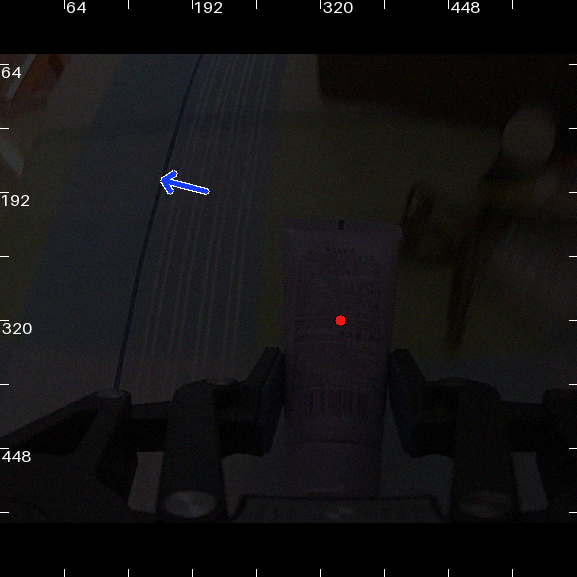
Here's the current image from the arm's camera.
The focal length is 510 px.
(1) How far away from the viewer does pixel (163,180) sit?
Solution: around 0.318 m
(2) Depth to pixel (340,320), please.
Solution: around 0.142 m
